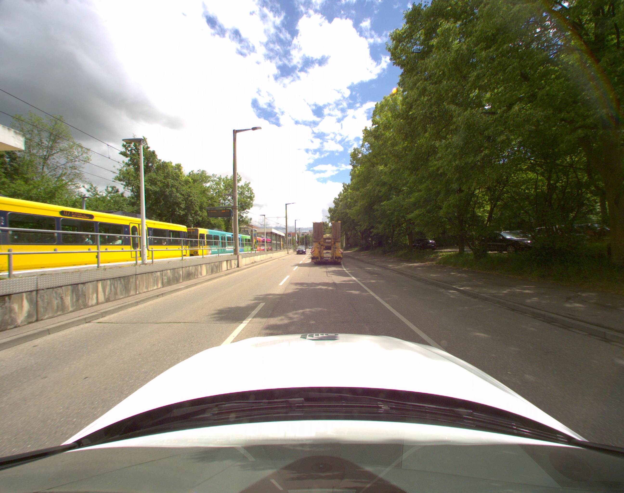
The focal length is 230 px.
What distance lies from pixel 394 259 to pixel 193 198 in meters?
23.2

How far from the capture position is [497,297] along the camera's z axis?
6278mm

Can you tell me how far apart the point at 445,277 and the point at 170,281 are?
10.9 m

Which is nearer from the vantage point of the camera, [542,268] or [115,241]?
[542,268]

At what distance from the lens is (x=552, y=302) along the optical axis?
17.9ft

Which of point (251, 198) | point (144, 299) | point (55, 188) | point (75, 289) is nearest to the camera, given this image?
point (75, 289)

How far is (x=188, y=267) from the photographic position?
9746mm

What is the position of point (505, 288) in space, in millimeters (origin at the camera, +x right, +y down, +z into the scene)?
(5726, 1310, 7052)

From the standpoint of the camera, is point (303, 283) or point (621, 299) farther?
point (303, 283)

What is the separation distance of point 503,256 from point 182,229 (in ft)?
72.3

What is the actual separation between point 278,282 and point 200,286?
9.72ft

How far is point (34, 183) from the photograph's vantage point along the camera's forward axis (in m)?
16.0

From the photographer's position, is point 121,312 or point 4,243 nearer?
point 121,312

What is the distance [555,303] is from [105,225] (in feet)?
68.5

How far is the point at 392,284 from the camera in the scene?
9.09m

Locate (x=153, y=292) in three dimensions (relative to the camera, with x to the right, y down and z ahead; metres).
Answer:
(-4.94, 1.42, 7.08)

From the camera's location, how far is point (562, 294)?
20.1ft

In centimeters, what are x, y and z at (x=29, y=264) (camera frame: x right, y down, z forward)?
(-1078, 71, 877)

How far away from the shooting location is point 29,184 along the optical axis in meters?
17.1

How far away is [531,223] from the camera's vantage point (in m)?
9.84

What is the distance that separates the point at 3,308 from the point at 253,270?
1080cm

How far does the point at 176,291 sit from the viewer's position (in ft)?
25.5

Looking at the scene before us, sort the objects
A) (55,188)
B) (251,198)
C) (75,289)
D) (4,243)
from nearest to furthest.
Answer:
(75,289)
(4,243)
(55,188)
(251,198)
